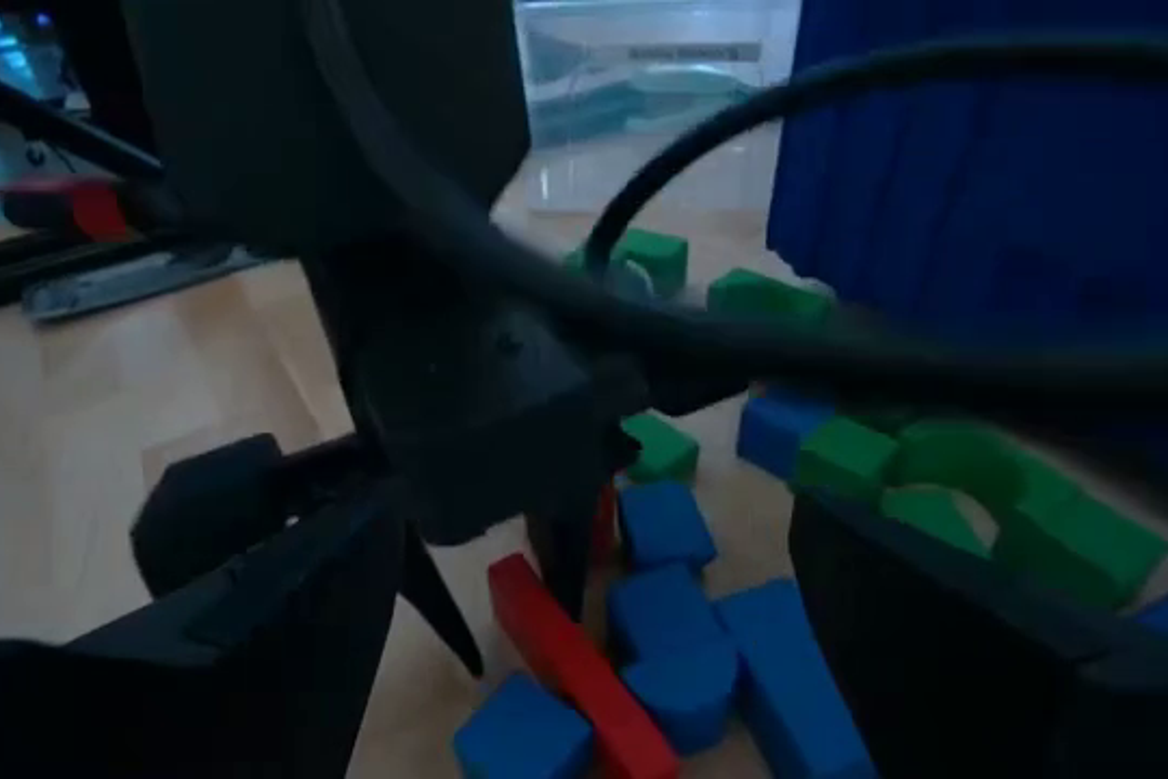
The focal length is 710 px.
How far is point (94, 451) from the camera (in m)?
0.366
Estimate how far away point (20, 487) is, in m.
0.348
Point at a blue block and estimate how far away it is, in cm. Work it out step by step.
Pixel: (520, 738)
Edges: (463, 725), (589, 725)
Apparent span = 589 - 463 = 126 px
Physical span: about 3.7 cm
Distance = focal length * physical span / apparent span = 710 * 3.7 / 126 = 20.8 cm
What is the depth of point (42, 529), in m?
0.324
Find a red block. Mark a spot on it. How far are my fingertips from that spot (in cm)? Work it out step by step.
Where the fingertips would meet: at (597, 512), depth: about 10.9 cm
Red block: at (559, 652), depth: about 22.5 cm
Ahead = object depth - fingertip depth = 22.5 - 10.9 = 11.6 cm
Right of the fingertips: about -0.1 cm
Down from the fingertips: about 6.5 cm
Straight-line distance = sqrt(ahead^2 + right^2 + down^2) = sqrt(11.6^2 + (-0.1)^2 + 6.5^2) = 13.3 cm
